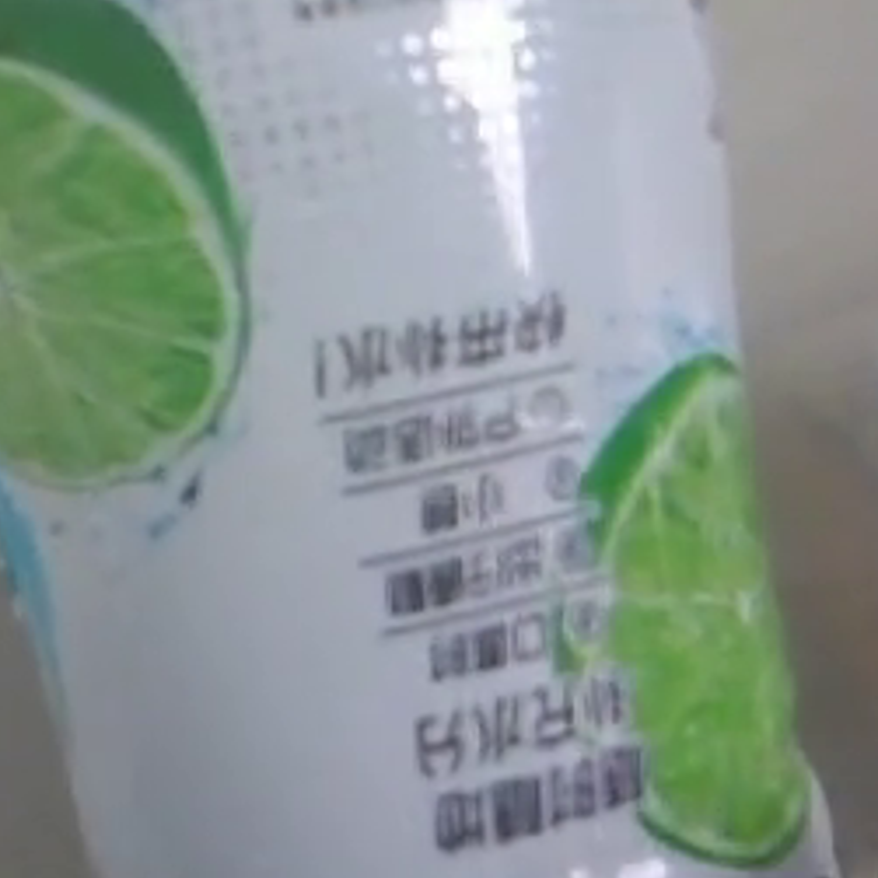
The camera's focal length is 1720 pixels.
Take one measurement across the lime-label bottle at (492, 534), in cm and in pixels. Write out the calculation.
True size ≈ 5.4 cm
Opposite edges: (21, 608), (750, 495)
Apparent size = √((750 - 21)² + (608 - 495)²) = 738 px
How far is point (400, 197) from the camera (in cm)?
10.7
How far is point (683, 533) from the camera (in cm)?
11.8
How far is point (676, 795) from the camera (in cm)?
11.6
